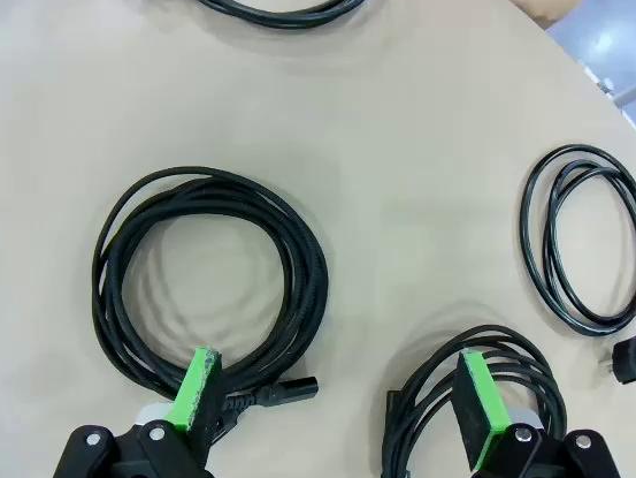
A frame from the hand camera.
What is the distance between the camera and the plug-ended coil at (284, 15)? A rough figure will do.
0.26 m
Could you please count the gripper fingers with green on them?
Two, as far as visible.
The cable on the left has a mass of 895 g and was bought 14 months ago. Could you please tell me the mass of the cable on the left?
The cable on the left has a mass of 895 g.
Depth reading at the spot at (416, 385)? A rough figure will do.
0.24 m
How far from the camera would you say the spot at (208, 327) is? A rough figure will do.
0.24 m
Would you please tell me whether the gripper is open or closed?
It is open.
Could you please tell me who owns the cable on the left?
I'm sorry, but the photo doesn't show who owns that cable.
